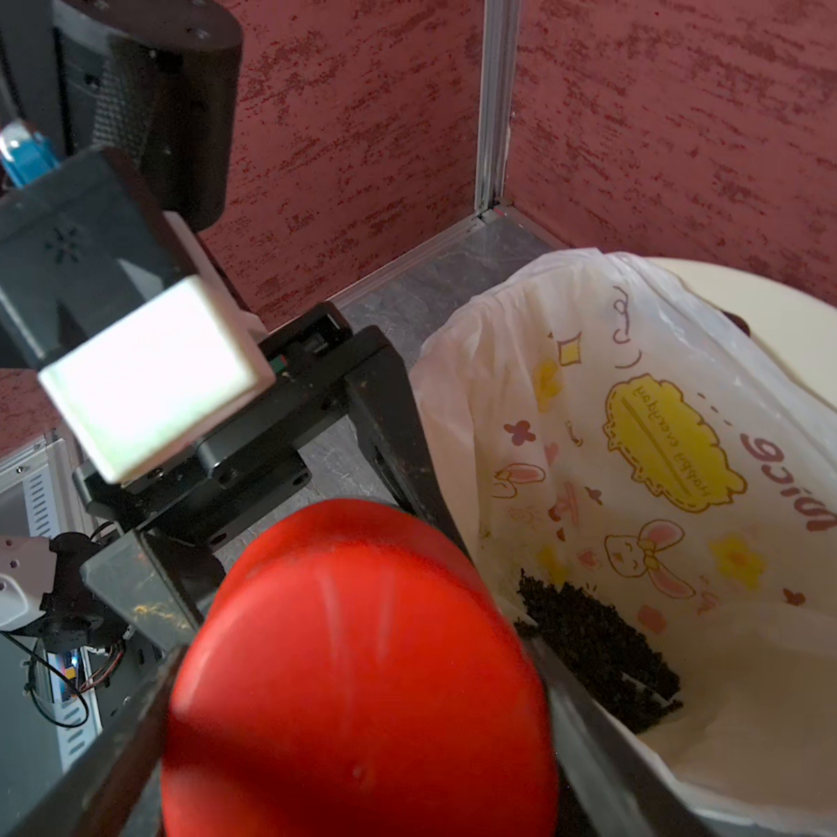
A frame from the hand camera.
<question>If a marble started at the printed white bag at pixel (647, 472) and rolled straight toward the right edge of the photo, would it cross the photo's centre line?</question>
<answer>No</answer>
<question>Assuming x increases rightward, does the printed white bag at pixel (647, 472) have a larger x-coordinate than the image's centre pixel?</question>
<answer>Yes</answer>
